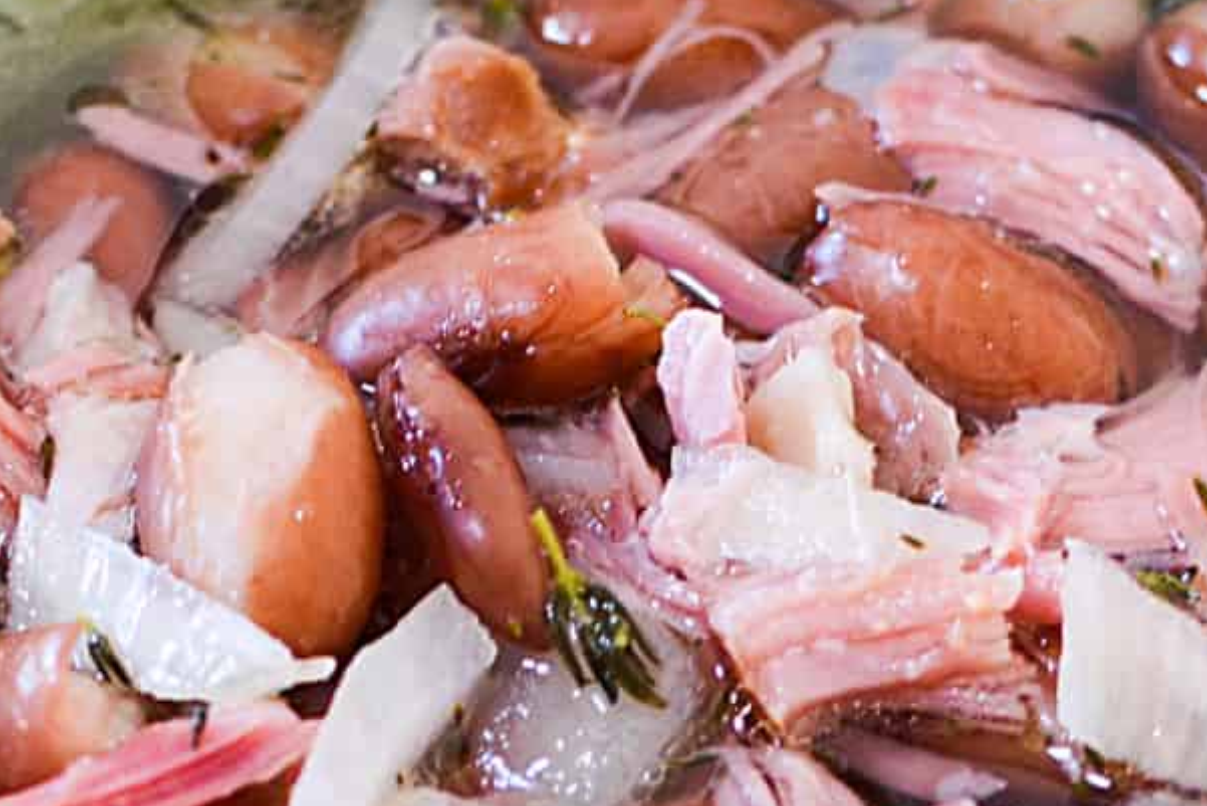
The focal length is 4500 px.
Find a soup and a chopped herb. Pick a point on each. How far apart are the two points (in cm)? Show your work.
Soup: at (659, 768), depth ≈ 21.0 cm
Chopped herb: at (593, 628), depth ≈ 21.3 cm
Difference in the image plane ≈ 0.7 cm
Depth difference = 21.3 − 21.0 = 0.3 cm
Total distance = √(difference in the image plane² + depth difference²) = √(0.7² + 0.3²) = 0.8 cm
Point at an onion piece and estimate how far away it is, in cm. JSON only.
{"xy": [358, 788], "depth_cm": 20.3}
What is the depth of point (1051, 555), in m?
0.215
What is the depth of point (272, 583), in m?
0.207
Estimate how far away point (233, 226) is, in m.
0.237
